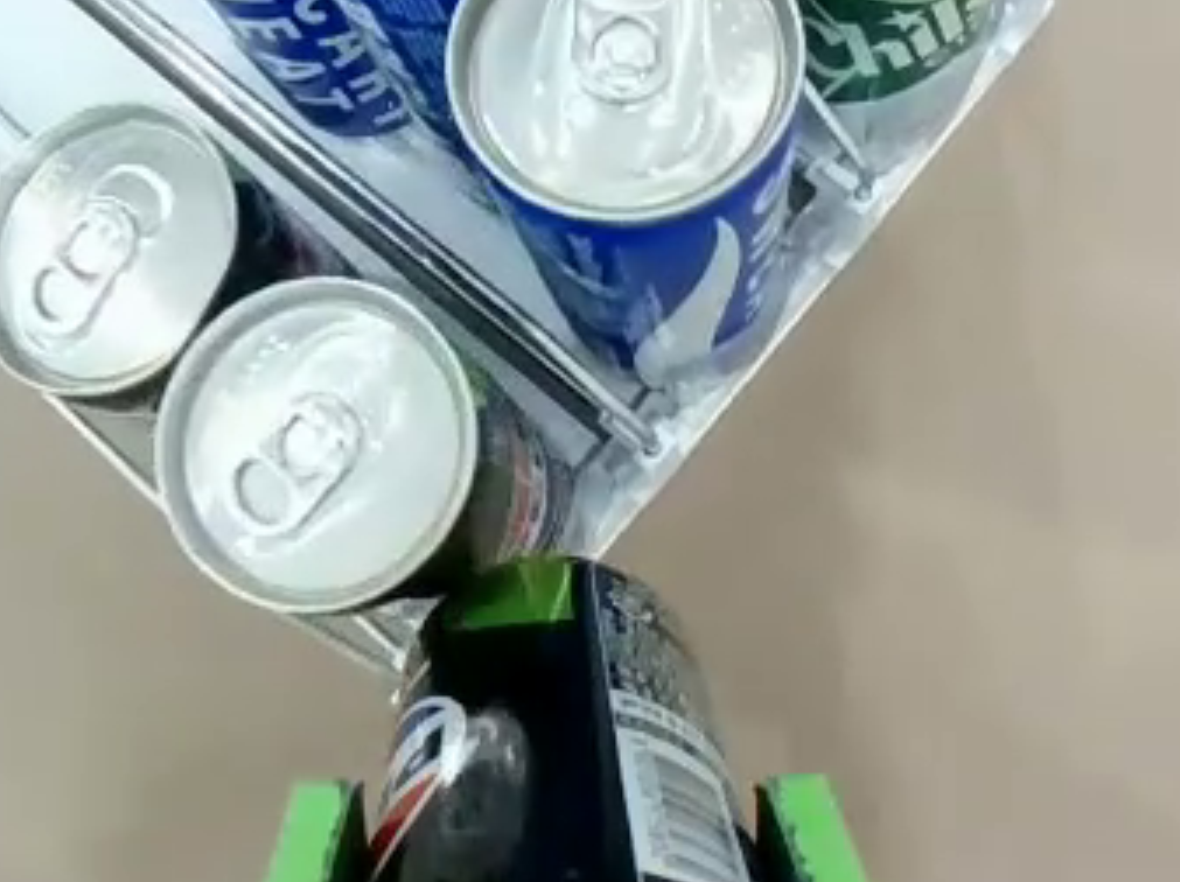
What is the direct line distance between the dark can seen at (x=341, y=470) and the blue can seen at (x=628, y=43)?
7.7 cm.

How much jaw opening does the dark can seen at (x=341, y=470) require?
5.4 cm.

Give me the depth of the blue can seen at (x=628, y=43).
17.5 cm.

